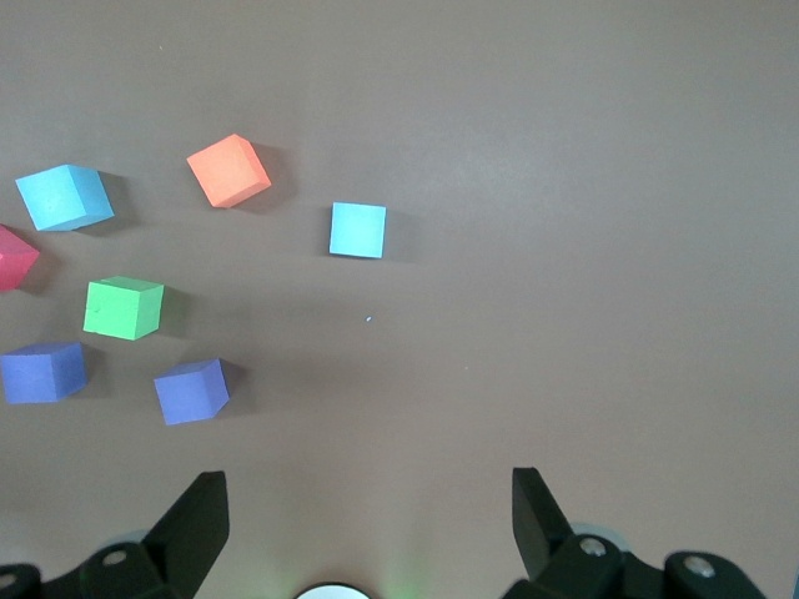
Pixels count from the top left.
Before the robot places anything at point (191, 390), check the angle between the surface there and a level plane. 2°.
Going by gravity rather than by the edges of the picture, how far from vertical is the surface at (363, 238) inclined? 89°.
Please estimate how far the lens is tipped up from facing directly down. 9°.
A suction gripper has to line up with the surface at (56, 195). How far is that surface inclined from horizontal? 0°.
